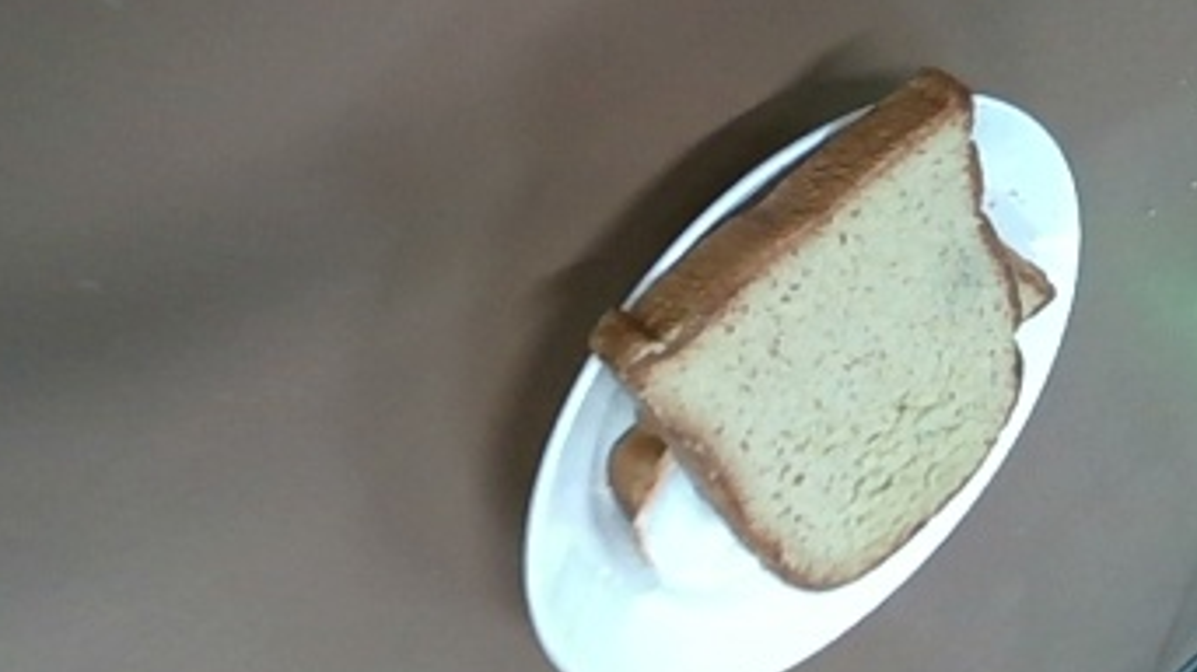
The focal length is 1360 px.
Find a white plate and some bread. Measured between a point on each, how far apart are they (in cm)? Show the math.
White plate: at (684, 624), depth ~ 45.9 cm
Bread: at (824, 362), depth ~ 35.7 cm
Difference in the image plane ~ 9.6 cm
Depth difference = 45.9 - 35.7 = 10.2 cm
Distance = sqrt(difference in the image plane**2 + depth difference**2) = sqrt(9.6**2 + 10.2**2) = 14.0 cm
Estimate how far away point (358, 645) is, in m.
0.391
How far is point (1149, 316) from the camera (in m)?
0.572
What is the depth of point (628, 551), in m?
0.423
